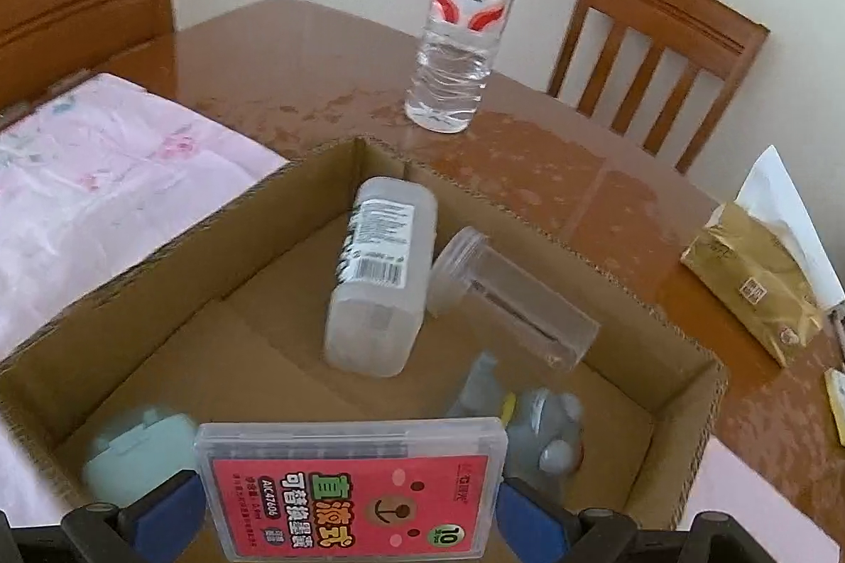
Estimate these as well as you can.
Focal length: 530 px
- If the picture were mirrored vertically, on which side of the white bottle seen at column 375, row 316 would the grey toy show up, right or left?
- right
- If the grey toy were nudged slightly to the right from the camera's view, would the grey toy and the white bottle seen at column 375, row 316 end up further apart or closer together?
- further apart
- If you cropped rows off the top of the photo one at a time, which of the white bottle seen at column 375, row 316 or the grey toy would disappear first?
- the white bottle
